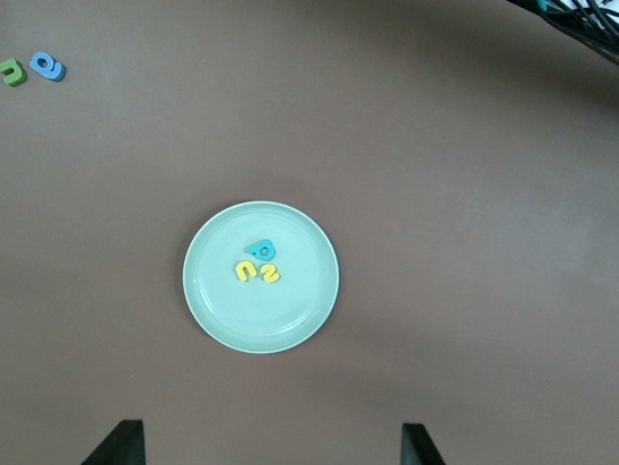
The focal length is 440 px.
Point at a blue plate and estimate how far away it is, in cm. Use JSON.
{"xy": [269, 311], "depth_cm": 58.6}
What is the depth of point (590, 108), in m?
0.576
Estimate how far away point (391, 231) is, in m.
0.584
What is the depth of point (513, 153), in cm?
57.9
